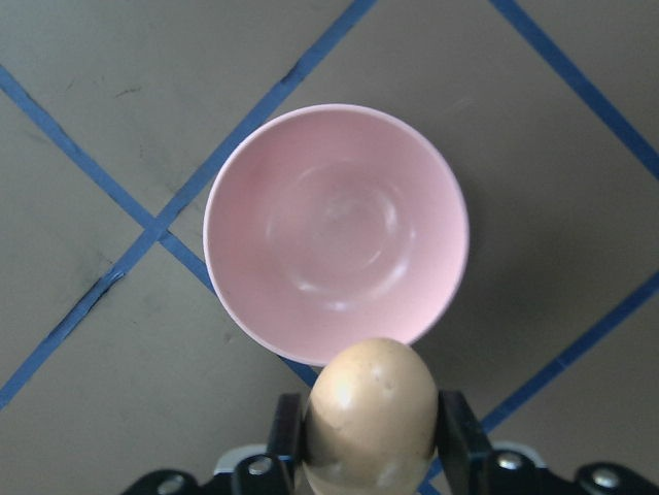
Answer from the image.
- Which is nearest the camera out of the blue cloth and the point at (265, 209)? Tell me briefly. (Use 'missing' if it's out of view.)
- missing
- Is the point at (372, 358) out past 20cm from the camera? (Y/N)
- N
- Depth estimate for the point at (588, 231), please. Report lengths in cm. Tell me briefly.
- The distance from the camera to the point at (588, 231) is 28.4cm.
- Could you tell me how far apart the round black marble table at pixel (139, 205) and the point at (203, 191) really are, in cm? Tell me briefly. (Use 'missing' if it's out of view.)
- missing
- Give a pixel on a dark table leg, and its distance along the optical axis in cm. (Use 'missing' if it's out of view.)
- missing
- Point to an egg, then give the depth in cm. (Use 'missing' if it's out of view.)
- (371, 401), 13.4cm
